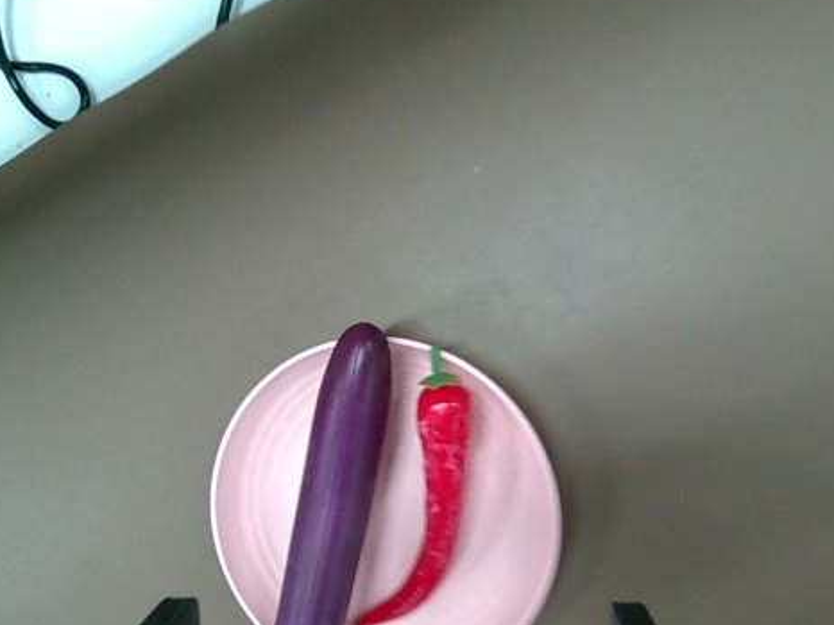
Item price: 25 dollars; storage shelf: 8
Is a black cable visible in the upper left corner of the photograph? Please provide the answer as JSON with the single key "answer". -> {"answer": "yes"}
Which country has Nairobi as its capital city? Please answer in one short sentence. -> Nairobi is the capital city of Kenya.
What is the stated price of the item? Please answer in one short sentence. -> The item price is 25 dollars.
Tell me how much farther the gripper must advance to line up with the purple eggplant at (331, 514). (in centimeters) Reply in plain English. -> It's 17.9 centimetres.
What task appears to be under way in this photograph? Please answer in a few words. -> Handling vegetables on a plate
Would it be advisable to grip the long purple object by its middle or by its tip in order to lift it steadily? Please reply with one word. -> Middle
